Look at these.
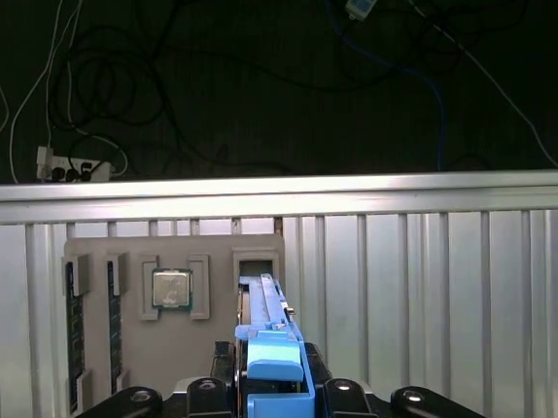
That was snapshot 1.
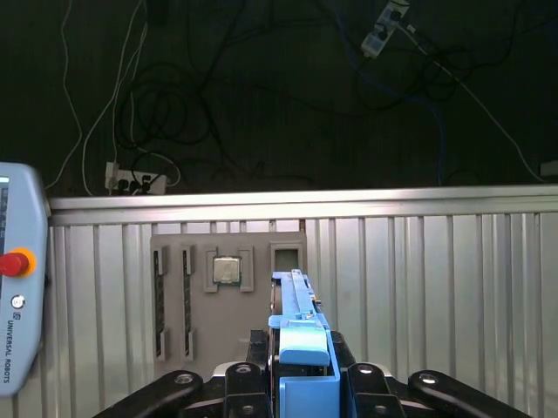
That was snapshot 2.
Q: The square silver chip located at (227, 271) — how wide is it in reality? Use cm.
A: 3.4 centimeters
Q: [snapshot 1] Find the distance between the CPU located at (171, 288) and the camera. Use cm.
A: 34.6 centimeters
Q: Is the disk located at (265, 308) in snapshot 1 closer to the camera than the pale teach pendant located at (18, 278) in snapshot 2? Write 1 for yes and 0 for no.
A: 1
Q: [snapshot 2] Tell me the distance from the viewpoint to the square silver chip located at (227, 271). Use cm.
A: 44.1 centimeters
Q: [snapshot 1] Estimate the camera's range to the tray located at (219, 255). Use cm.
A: 35.5 centimeters
